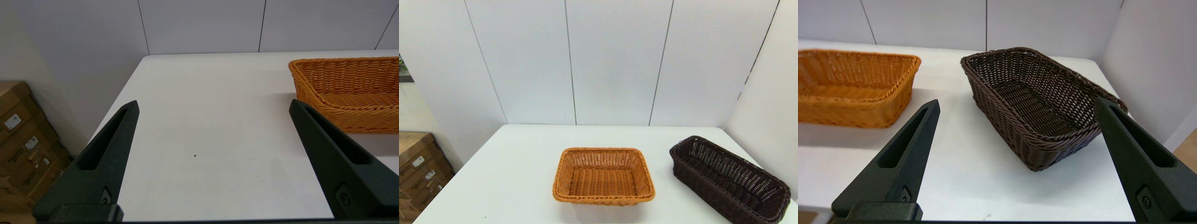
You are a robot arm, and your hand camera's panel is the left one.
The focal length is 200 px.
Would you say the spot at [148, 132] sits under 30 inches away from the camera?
Yes
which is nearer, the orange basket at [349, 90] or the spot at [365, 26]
The orange basket at [349, 90]
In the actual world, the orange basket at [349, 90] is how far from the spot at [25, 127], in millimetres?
About 1330 millimetres
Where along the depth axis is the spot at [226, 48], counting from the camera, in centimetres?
About 72.8 centimetres
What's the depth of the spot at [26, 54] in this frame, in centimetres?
About 84.5 centimetres
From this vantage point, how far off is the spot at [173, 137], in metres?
About 0.407 metres
